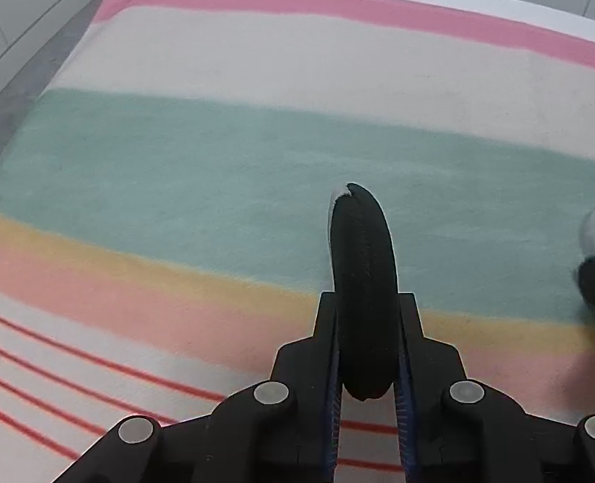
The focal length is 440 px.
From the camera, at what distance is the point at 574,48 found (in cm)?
21.7

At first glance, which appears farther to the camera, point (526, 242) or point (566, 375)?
point (526, 242)

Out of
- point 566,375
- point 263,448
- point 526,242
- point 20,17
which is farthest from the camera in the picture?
point 20,17

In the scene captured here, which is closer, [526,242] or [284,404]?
[284,404]

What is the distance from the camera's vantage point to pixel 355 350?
0.09 metres

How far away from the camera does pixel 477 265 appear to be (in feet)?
0.50

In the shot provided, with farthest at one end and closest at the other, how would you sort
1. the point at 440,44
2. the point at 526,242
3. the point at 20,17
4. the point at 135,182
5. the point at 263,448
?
the point at 20,17
the point at 440,44
the point at 135,182
the point at 526,242
the point at 263,448

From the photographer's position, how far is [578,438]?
2.38 inches

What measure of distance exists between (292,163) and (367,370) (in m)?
0.11

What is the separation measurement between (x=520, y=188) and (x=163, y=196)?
15.0cm

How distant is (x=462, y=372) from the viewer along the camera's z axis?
83 millimetres

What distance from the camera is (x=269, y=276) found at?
157mm

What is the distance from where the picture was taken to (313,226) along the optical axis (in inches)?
6.55

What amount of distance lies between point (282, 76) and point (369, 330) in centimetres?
15.6

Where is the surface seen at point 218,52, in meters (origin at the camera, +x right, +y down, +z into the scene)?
(-0.045, -0.100, 0.222)

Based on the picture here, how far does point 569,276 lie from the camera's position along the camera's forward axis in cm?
14.8

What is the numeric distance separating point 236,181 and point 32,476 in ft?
0.47

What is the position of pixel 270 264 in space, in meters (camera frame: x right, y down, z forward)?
(-0.010, 0.008, 0.160)

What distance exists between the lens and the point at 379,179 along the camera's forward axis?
0.575 ft

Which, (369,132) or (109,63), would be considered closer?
(369,132)

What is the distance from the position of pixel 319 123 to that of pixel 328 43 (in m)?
0.06

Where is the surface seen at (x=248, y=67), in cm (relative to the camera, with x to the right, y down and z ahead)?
(-2.7, -8.8, 21.4)

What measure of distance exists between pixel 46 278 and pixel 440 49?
22.5 centimetres
